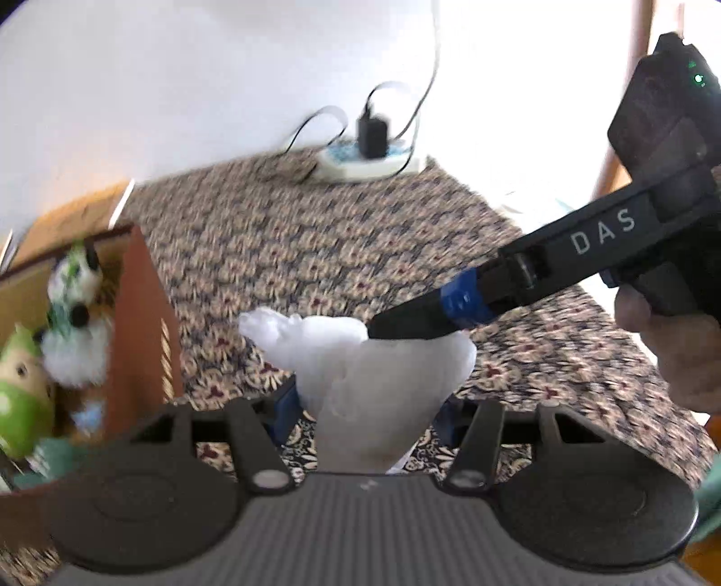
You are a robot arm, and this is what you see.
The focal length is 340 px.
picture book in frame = No
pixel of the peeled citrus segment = Peeled citrus segment not found
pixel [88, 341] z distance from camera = 0.175 metres
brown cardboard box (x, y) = [140, 316]
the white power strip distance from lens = 0.490 metres
